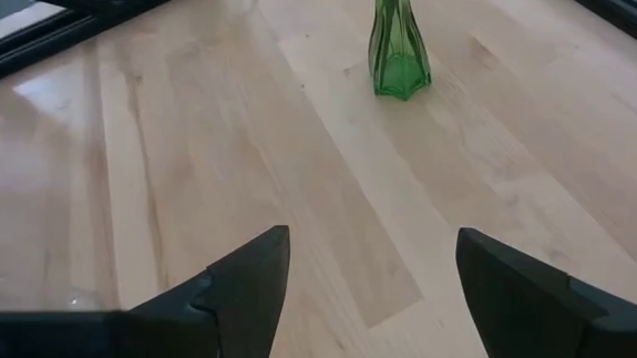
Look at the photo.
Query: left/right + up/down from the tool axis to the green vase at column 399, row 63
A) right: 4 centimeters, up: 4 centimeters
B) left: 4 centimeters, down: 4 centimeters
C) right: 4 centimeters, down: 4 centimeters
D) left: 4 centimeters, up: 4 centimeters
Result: A) right: 4 centimeters, up: 4 centimeters
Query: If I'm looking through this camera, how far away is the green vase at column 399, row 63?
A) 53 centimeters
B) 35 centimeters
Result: B) 35 centimeters
